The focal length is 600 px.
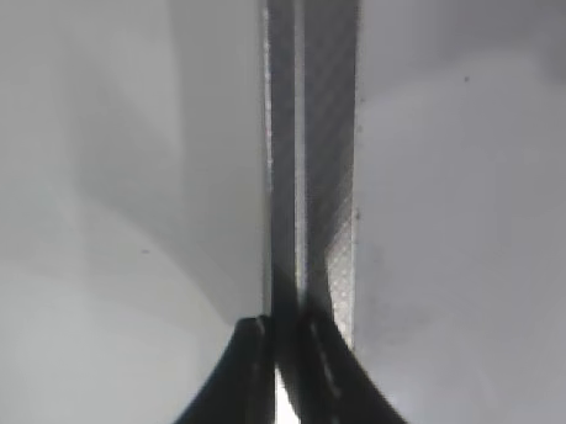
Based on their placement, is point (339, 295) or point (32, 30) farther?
point (339, 295)

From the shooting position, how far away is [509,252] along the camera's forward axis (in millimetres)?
125

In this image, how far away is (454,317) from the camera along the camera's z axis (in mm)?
129

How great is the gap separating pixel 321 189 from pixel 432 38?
0.034 m

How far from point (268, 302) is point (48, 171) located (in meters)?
0.050

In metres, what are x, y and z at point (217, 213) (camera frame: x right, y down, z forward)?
(-0.013, 0.000, 0.118)

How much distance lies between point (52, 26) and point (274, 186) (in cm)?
4.8

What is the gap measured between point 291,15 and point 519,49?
0.042 metres

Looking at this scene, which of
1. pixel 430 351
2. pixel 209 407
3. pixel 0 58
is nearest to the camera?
pixel 209 407

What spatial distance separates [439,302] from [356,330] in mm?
18

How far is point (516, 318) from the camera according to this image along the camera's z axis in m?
0.130

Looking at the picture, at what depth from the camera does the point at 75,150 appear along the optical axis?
0.112 meters

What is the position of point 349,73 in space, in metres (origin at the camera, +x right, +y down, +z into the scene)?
(0.012, -0.025, 0.109)

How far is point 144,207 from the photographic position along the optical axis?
0.384 feet

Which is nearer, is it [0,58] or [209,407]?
[209,407]

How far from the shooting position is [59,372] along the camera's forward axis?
129mm

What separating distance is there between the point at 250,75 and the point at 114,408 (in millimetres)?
78

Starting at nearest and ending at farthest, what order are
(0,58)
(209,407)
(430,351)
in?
(209,407) < (0,58) < (430,351)

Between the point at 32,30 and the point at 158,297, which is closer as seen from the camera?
the point at 32,30

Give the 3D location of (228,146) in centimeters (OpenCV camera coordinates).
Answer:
(-1.0, -1.2, 11.3)

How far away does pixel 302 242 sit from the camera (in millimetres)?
120

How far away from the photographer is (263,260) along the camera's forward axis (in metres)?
0.122

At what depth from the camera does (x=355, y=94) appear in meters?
0.111
